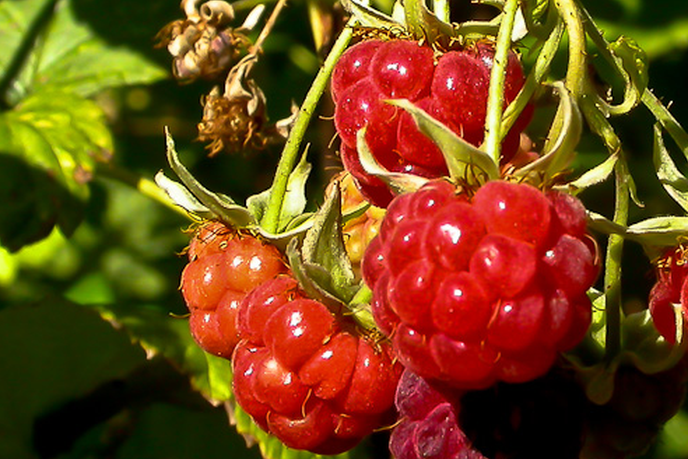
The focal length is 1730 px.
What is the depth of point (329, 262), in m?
0.141
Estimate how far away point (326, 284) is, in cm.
13.9
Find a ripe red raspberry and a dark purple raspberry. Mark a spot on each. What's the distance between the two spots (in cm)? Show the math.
Ripe red raspberry: pixel (481, 281), depth: about 12.8 cm
Dark purple raspberry: pixel (487, 448), depth: about 14.0 cm
Offset in the image plane: about 1.5 cm
Depth offset = 14.0 - 12.8 = 1.2 cm
Straight-line distance = sqrt(offset in the image plane^2 + depth offset^2) = sqrt(1.5^2 + 1.2^2) = 1.9 cm
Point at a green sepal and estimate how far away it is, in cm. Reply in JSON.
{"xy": [453, 149], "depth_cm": 12.9}
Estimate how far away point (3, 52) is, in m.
0.213
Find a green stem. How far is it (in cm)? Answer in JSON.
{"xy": [320, 93], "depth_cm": 13.6}
